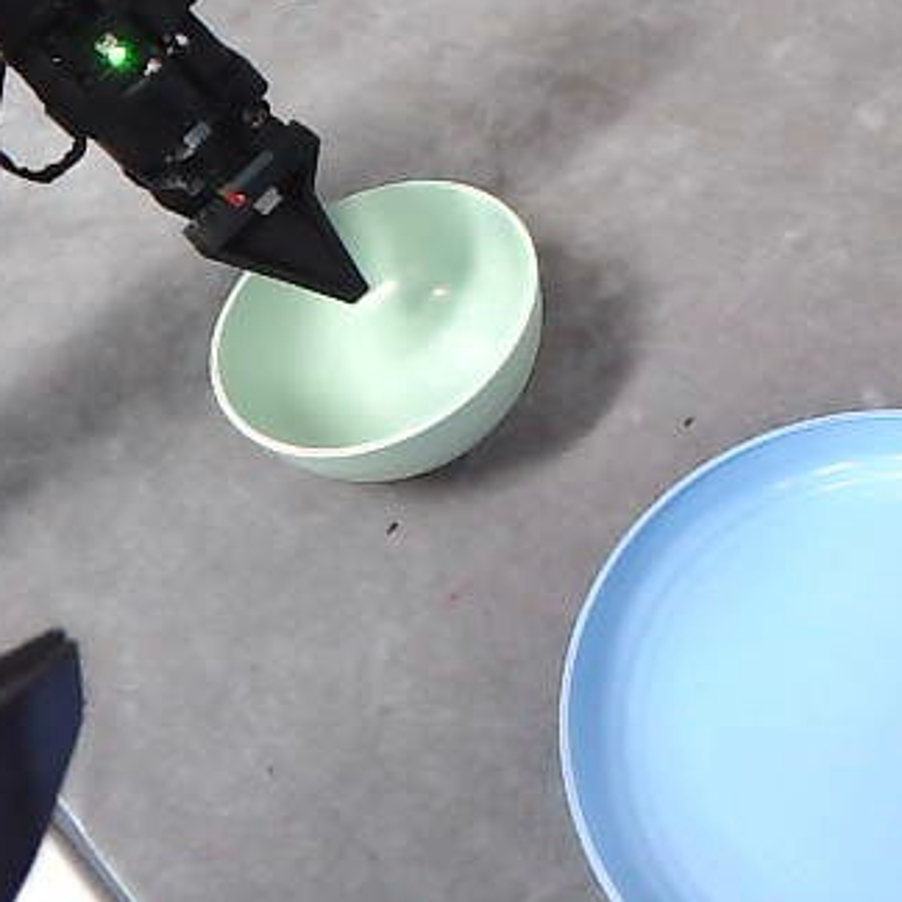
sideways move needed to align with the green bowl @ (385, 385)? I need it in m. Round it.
0.07 left
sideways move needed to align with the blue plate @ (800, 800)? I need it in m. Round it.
0.08 right
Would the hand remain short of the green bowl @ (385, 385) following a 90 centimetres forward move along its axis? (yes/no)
No.
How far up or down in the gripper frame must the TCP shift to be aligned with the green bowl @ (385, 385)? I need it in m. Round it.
0.13 down
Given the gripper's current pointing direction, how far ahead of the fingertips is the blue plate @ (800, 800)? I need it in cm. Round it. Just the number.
20
